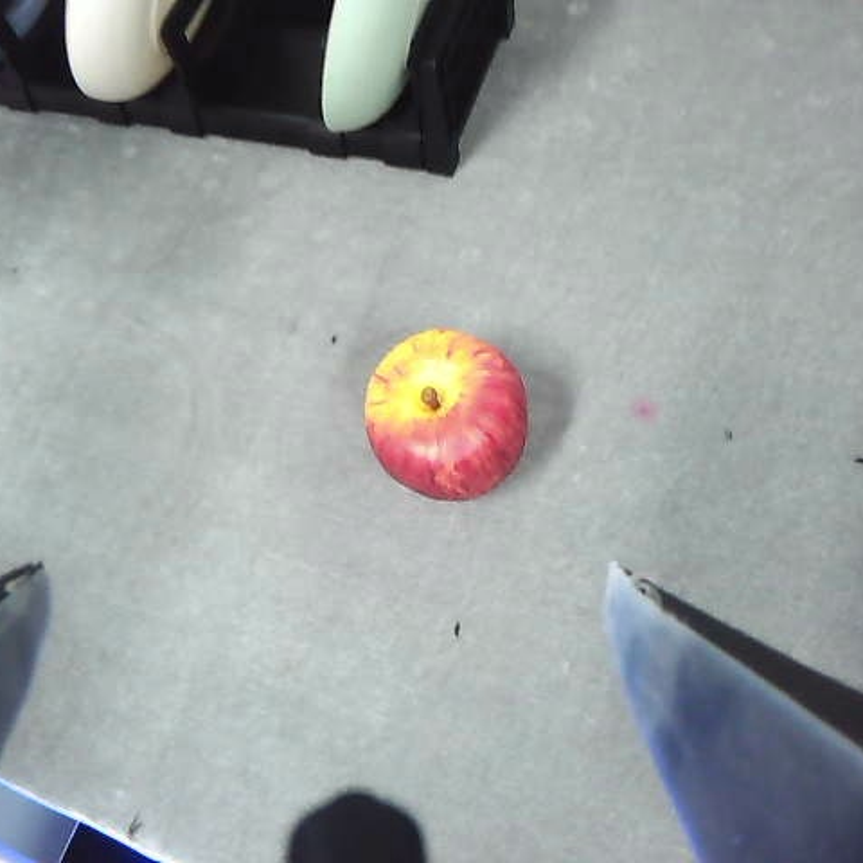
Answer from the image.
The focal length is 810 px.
the apple est. width	6.7cm.
nearest to cam (the black plate rack|the apple)	The apple.
